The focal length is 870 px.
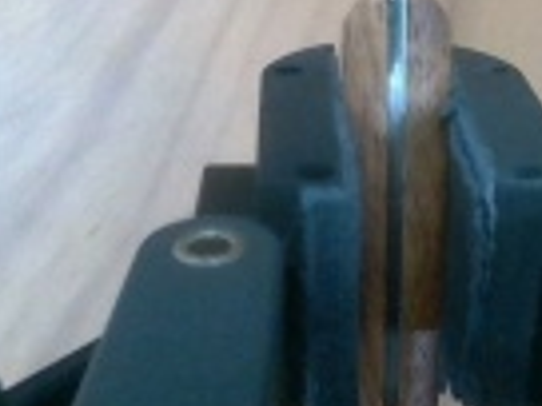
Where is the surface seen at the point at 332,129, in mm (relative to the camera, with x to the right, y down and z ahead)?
(6, -7, 87)

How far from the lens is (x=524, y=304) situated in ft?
0.27

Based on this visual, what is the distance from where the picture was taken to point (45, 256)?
0.15 meters

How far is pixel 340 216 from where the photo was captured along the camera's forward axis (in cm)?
7.9

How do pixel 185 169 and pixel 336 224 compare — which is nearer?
pixel 336 224

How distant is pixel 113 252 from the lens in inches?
6.16

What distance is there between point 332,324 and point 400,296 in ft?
0.04

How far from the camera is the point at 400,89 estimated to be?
88 millimetres

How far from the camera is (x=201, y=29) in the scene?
0.546 feet

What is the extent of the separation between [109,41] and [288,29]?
3.4 centimetres

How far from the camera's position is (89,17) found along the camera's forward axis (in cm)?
16.5

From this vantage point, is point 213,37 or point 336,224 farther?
point 213,37

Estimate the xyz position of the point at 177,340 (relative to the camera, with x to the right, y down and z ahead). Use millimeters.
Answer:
(-7, 10, 66)

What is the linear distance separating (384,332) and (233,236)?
2.2 centimetres

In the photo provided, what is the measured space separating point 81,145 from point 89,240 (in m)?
0.02

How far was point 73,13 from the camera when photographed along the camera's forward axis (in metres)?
0.16

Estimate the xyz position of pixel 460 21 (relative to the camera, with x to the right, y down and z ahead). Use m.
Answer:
(0.038, -0.037, 0.172)

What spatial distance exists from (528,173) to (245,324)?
0.101 feet

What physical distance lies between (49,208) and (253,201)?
79 millimetres

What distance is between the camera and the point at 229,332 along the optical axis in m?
0.07
